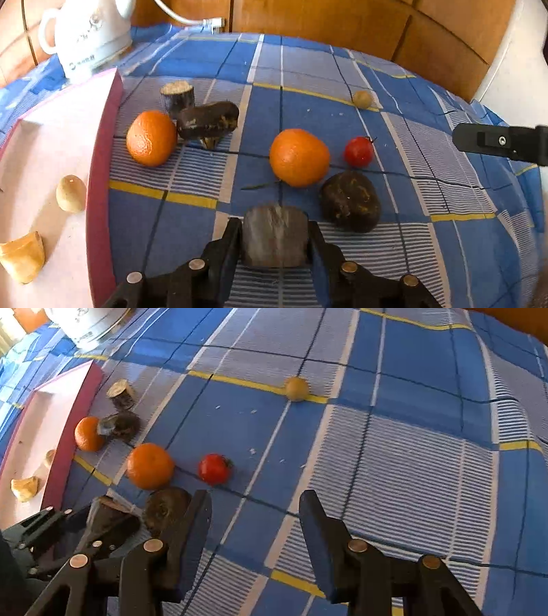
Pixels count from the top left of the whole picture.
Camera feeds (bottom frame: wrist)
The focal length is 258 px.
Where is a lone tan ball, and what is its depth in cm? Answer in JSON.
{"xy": [296, 388], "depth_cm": 22.9}
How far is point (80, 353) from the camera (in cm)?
42.5
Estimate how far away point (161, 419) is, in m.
0.27
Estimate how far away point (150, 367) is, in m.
0.32
